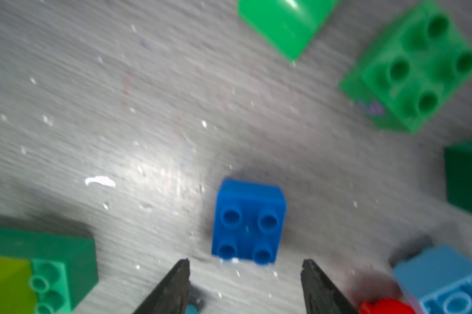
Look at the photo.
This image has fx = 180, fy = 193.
Is the blue square brick at (249, 223) less than 0.7 in from the gripper's fingertips? Yes or no?
no
From fingertips to the red brick at (389, 311), what's the distance, in inches?
3.4 in away.
how far the light blue brick at (452, 288) from gripper fingers
[inches]
Close to 3.8 in.
